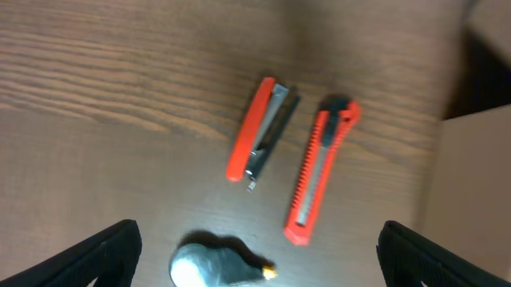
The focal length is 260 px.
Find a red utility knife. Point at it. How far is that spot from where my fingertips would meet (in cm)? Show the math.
Where the fingertips would meet: pixel (255, 235), depth ≈ 9.5 cm
Red utility knife: pixel (338, 115), depth ≈ 25.1 cm
Forward = object depth - fingertip depth = 25.1 - 9.5 = 15.6 cm
Right of the fingertips ≈ 7.8 cm
Down from the fingertips ≈ -6.1 cm
Straight-line distance = sqrt(forward^2 + right^2 + down^2) = sqrt(15.6^2 + 7.8^2 + (-6.1)^2) = 18.5 cm
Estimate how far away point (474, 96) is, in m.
0.261
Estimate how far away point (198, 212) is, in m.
0.253
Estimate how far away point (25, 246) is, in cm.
25.1
